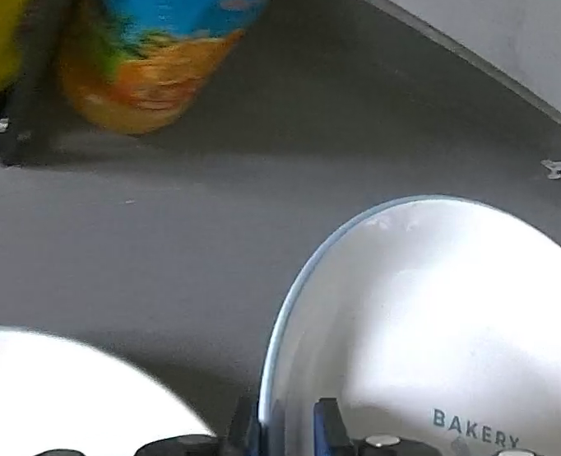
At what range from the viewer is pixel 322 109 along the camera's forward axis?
17.24 inches

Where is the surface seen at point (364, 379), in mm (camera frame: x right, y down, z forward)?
(25, 44, 174)

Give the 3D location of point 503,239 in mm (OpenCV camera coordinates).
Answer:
(74, 3, 195)

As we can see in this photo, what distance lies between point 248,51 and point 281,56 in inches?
1.14

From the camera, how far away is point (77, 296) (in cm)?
28.4

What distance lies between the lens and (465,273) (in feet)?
0.635

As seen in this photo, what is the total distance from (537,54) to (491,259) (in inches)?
14.95

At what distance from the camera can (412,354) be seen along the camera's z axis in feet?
0.601

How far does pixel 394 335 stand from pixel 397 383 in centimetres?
1.5

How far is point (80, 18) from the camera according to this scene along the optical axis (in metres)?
0.280

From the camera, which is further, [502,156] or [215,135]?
[502,156]

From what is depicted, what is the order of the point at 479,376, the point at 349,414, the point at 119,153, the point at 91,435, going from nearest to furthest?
the point at 349,414 → the point at 479,376 → the point at 91,435 → the point at 119,153

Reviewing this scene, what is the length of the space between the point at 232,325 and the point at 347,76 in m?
0.239

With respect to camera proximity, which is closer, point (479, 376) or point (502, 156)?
point (479, 376)

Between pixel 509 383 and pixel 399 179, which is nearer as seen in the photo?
pixel 509 383

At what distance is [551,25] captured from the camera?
0.465m

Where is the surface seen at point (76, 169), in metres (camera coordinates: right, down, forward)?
(-0.109, -0.032, 0.312)

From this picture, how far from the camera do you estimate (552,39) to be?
18.85 inches

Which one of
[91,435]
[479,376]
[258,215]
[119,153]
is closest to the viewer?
[479,376]

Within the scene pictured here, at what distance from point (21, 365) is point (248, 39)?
0.939 feet

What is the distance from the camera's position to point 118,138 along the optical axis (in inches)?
13.15

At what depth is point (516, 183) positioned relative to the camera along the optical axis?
0.550 m

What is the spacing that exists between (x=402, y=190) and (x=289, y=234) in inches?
4.70
